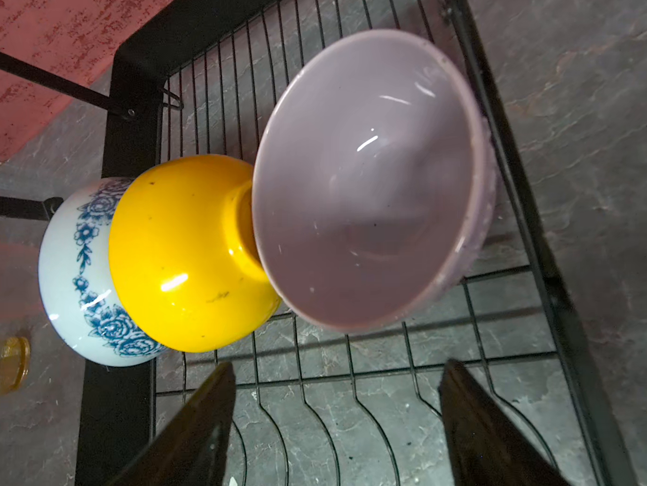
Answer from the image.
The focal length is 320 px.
farther target (the yellow bowl, the dish rack): dish rack
required jaw opening for the yellow bowl (centimeters): 6.7
spatial distance the yellow bowl near (x=196, y=295) to the dish rack near (x=337, y=416) (centimeters): 12.4
